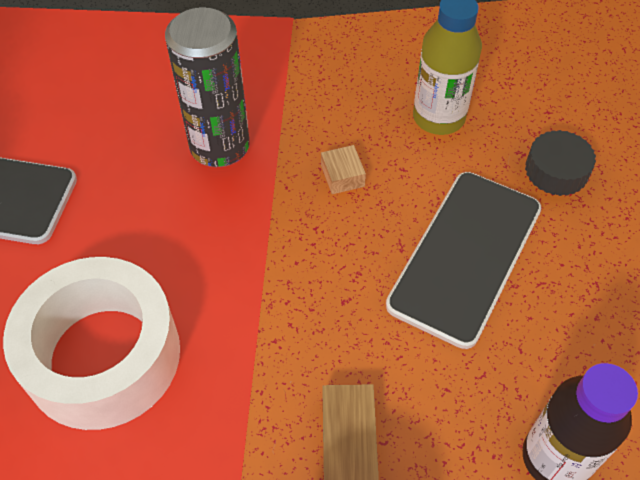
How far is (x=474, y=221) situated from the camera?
0.630m

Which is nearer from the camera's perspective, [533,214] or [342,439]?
[342,439]

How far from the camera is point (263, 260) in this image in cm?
61.9

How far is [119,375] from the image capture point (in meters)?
0.513

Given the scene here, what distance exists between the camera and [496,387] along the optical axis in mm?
559

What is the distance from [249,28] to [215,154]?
0.595 feet

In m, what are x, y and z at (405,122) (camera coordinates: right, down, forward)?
(0.077, -0.106, 0.701)

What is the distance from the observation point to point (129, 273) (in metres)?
0.557

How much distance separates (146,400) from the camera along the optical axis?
539mm

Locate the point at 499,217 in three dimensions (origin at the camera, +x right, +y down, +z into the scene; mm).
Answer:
(146, -18, 632)

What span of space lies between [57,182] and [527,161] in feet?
1.305

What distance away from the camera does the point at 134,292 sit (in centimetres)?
54.8

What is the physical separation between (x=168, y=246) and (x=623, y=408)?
362 millimetres

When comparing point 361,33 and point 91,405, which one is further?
point 361,33

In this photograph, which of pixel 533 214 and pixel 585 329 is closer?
pixel 585 329

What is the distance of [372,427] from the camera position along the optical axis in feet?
1.711

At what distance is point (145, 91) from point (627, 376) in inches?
19.27

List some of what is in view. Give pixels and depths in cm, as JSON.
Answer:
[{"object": "bottle", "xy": [448, 68], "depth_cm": 62.6}, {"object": "block", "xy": [343, 169], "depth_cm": 64.8}]
